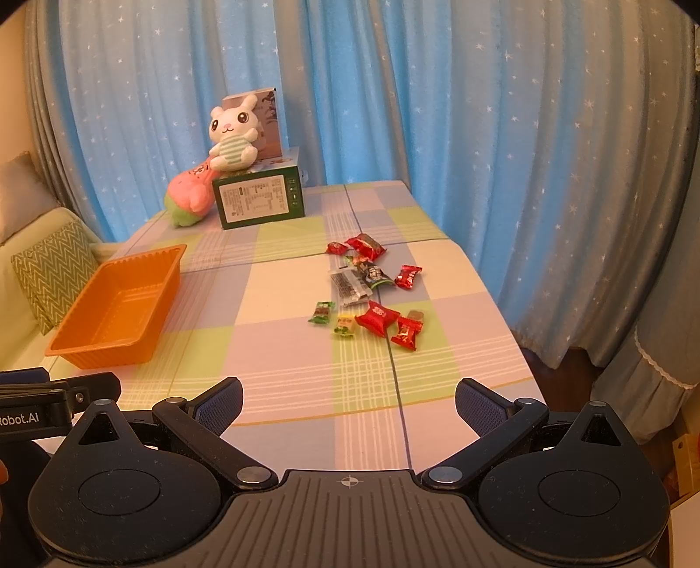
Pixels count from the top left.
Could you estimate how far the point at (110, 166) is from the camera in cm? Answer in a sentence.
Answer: From the viewpoint of this photo, the point at (110, 166) is 111.3 centimetres away.
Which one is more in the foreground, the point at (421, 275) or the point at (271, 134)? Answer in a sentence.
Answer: Between the point at (421, 275) and the point at (271, 134), the one more in the foreground is the point at (421, 275).
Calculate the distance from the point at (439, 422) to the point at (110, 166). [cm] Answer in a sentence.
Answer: The actual distance between the point at (439, 422) and the point at (110, 166) is close to 161.0 centimetres.
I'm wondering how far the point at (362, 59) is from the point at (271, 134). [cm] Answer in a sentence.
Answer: The 3D distance between the point at (271, 134) and the point at (362, 59) comes to 37.4 centimetres.
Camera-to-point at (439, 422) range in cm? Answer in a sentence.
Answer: The point at (439, 422) is at a depth of 32.5 centimetres.
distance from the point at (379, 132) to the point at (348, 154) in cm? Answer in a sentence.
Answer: The distance from the point at (379, 132) to the point at (348, 154) is 13.3 centimetres.
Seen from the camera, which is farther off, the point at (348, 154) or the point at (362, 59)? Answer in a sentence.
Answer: For the point at (348, 154) versus the point at (362, 59), the deeper object is the point at (348, 154).
